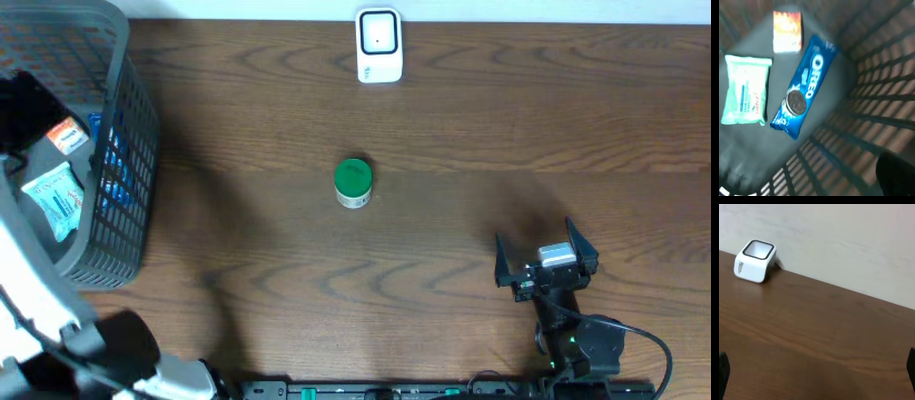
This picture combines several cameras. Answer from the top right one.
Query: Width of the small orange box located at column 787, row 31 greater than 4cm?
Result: yes
